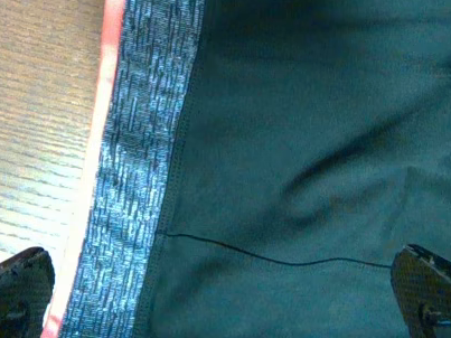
**Question:** Should the operator aim the camera further right or left to push the red strip located at (115, 12) out of the frame sooner?
1) right
2) left
**Answer:** 1)

**Question:** If you covered the half of the photo that doesn't show the part of the black fabric located at (379, 127), which half would stay visible, left or right?
1) left
2) right
**Answer:** 2)

